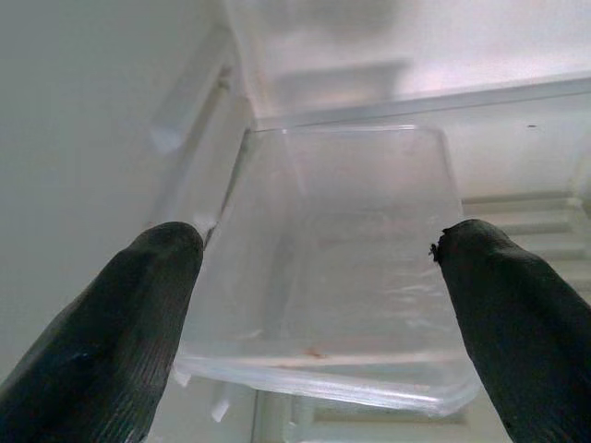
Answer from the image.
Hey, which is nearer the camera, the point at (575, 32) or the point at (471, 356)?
The point at (471, 356).
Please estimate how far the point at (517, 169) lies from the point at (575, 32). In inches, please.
5.1 inches.
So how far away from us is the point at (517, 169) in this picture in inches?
14.6 inches.
